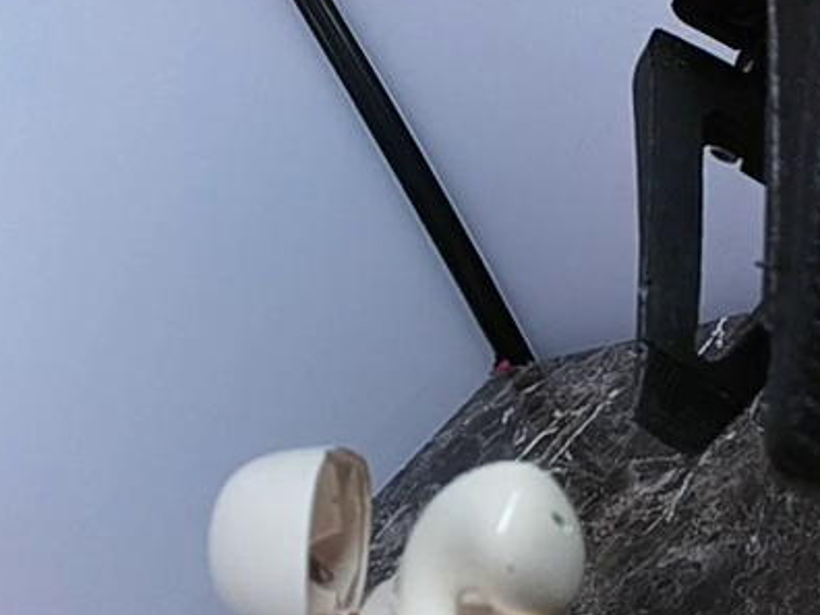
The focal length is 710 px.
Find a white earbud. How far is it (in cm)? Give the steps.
Pixel: (498, 539)
Opposite edges: (402, 555), (581, 537)
Size in the image = √((581 − 402)² + (555 − 537)²) = 180 px
Physical size ≈ 1.7 cm
Depth = focal length × physical size ÷ size in the image = 710 × 1.7 ÷ 180 = 6.7 cm
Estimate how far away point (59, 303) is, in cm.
55.2
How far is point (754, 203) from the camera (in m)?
0.621
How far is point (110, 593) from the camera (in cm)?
52.8
